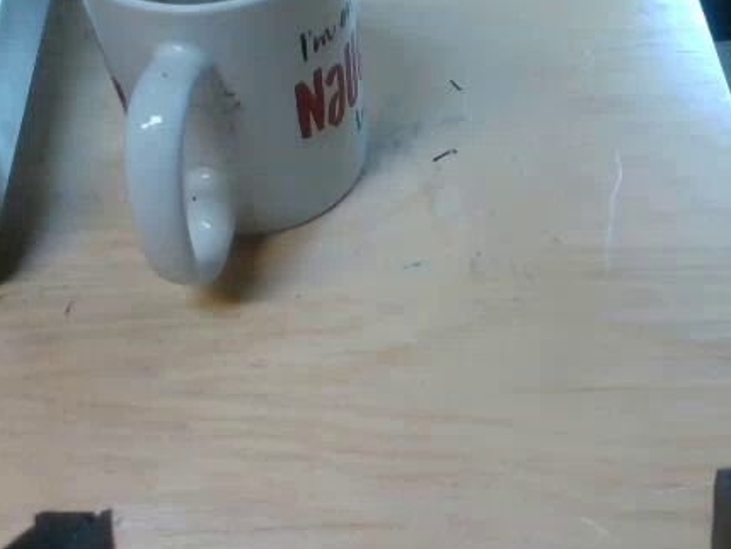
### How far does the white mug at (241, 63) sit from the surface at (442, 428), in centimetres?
~12.2 centimetres

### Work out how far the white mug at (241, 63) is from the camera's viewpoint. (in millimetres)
~304 millimetres

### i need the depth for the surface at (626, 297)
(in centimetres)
~34.0 centimetres

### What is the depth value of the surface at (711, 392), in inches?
~12.4 inches

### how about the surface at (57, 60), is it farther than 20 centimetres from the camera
Yes

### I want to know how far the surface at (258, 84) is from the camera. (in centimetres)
~31.1 centimetres

